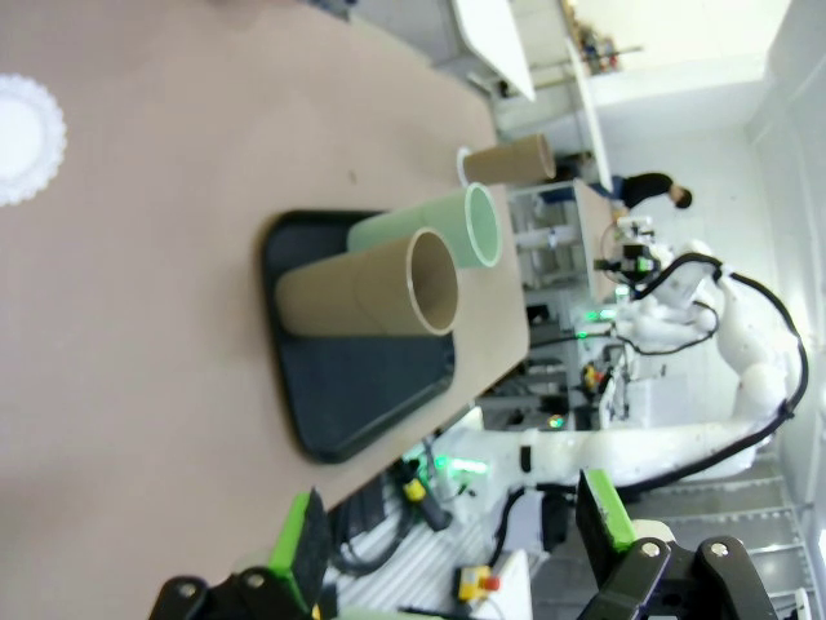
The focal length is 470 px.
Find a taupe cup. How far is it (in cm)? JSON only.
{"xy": [396, 287], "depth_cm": 34.8}
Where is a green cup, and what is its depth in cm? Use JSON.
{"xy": [462, 216], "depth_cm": 44.6}
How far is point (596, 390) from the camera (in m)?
2.32
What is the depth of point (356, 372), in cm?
52.7
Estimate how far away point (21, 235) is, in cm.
23.1
